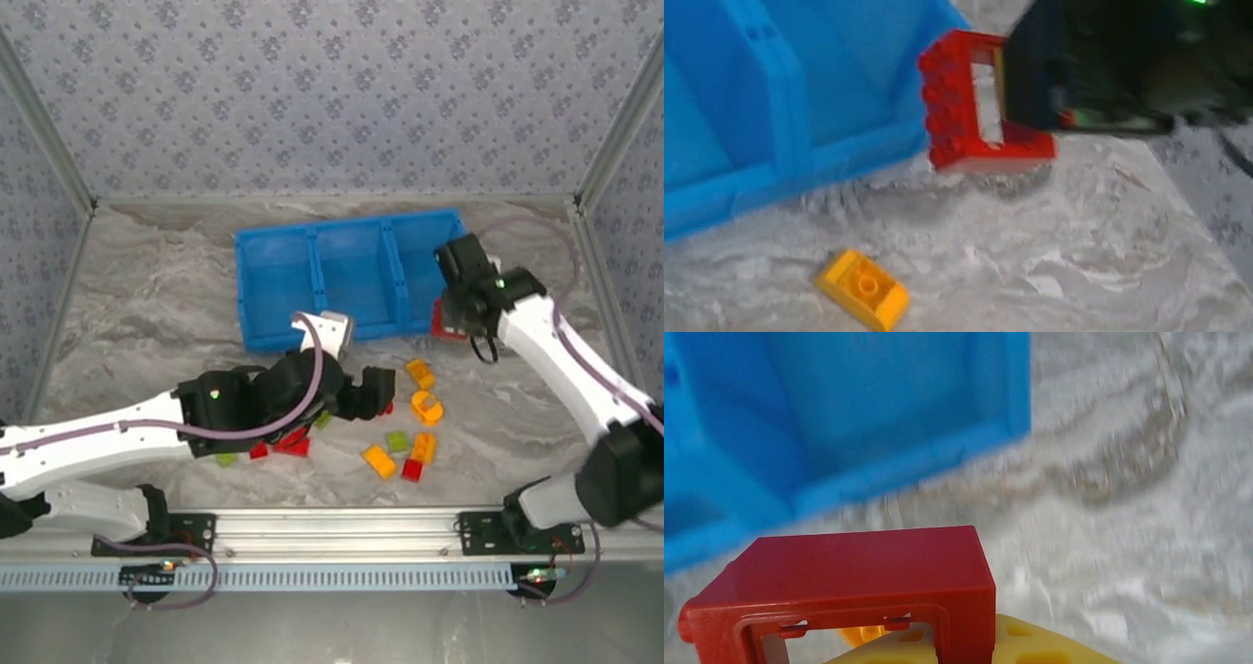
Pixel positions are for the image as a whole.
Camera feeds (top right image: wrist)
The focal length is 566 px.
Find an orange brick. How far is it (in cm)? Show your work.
Position in the image: (863, 291)
Edge pixels: (830, 263), (900, 317)
Size in pixels = √((900 − 830)² + (317 − 263)²) = 88 px
Actual size ≈ 6.1 cm
Distance from the camera = focal length × actual size ÷ size in pixels = 566 × 6.1 ÷ 88 = 39.2 cm
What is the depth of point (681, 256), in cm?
36.5
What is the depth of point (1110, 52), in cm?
20.9
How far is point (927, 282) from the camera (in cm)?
42.5
